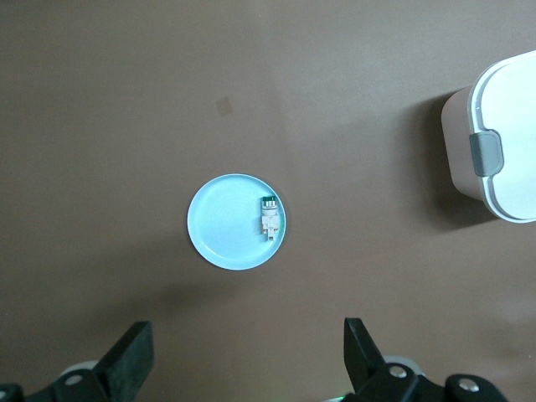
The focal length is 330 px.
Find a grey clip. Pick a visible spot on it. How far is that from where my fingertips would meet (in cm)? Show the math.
Where the fingertips would meet: at (250, 327), depth ≈ 16.4 cm
Grey clip: at (487, 153), depth ≈ 45.6 cm
Ahead = object depth − fingertip depth = 45.6 − 16.4 = 29.2 cm
Right of the fingertips ≈ 31.7 cm
Down from the fingertips ≈ -13.4 cm
Distance = √(ahead² + right² + down²) = √(29.2² + 31.7² + (-13.4)²) = 45.1 cm
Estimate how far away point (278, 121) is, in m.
0.597
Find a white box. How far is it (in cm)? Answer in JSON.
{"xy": [502, 141], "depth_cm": 45.3}
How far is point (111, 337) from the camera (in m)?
0.658
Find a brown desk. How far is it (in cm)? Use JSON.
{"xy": [125, 100], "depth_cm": 58.8}
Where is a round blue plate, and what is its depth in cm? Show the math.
Pixel: (226, 224)
Edges: (187, 221), (286, 221)
Size in the image = 286 − 187 = 99 px
True size ≈ 18.7 cm
Depth = focal length × true size / size in the image = 330 × 18.7 / 99 = 62.3 cm
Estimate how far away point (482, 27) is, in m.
0.575
